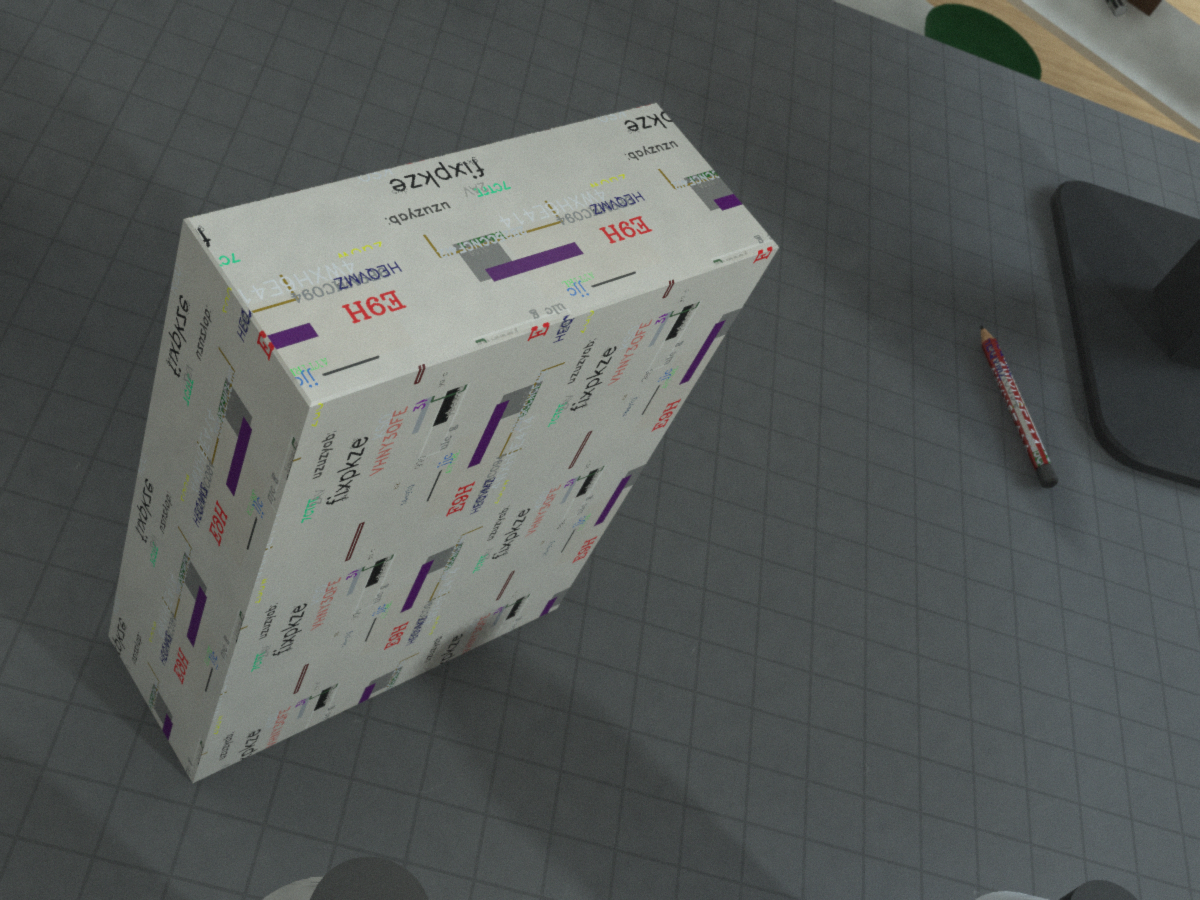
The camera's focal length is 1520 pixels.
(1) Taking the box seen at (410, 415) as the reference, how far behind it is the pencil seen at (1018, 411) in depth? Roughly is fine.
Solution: approximately 381 millimetres
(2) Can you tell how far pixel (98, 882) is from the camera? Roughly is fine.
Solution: approximately 502 millimetres
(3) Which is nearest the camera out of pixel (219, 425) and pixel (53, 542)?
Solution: pixel (219, 425)
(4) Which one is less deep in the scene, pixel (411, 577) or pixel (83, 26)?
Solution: pixel (411, 577)
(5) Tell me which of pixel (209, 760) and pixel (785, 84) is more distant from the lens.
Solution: pixel (785, 84)
